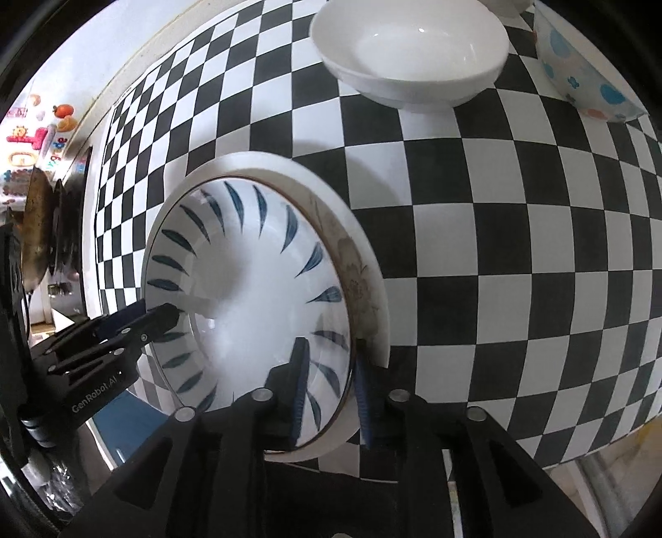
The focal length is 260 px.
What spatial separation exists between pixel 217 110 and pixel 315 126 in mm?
110

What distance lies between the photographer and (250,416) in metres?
0.066

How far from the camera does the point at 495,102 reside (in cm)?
11.4

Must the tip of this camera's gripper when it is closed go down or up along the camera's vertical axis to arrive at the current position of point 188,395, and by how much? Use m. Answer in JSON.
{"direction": "down", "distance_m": 0.057}

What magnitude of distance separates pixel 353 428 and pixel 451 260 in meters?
0.109

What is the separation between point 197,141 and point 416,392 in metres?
0.280

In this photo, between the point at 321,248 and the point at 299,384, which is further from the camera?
the point at 321,248

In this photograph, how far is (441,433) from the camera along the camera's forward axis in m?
0.063

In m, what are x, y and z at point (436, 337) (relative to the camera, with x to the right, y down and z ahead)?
(0.065, 0.036, 0.146)

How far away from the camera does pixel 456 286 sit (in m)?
0.140

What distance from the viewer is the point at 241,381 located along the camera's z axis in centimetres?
16.7

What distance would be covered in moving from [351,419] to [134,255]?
0.294m

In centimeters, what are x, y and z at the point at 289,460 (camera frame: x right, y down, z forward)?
(-2.6, 11.5, 13.1)

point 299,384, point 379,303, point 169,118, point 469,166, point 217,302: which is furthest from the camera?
point 169,118

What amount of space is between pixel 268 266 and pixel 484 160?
0.494 ft

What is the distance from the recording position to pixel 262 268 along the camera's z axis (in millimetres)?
153

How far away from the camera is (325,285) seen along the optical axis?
0.421 ft

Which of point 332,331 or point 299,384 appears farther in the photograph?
point 332,331

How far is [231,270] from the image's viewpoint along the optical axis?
164 millimetres

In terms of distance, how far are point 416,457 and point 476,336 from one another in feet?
0.366

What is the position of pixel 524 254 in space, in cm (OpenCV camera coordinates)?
(11.8, -1.6, 12.3)

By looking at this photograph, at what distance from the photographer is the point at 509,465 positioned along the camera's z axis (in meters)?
0.043

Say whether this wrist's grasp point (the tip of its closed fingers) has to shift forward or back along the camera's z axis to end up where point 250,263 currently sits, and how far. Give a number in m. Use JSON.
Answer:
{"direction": "forward", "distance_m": 0.028}

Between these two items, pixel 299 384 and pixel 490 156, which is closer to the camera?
pixel 299 384

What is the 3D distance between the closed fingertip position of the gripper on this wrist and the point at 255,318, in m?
0.060

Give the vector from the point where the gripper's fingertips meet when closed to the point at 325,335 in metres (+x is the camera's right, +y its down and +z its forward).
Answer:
(-0.004, -0.007, 0.004)

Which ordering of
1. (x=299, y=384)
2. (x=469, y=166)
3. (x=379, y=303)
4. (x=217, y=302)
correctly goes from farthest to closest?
(x=217, y=302), (x=469, y=166), (x=379, y=303), (x=299, y=384)
